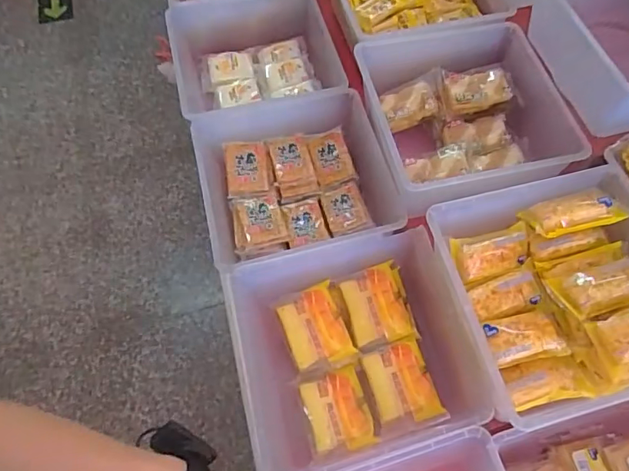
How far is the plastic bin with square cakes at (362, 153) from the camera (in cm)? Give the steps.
Edges: (201, 194), (383, 154)
True size ~ 31.7 cm
Apparent size = sqrt((383 - 201)**2 + (194 - 154)**2) = 186 px
Focal length ~ 500 px
Distance from the camera = focal length * true size / apparent size = 500 * 31.7 / 186 = 85.2 cm
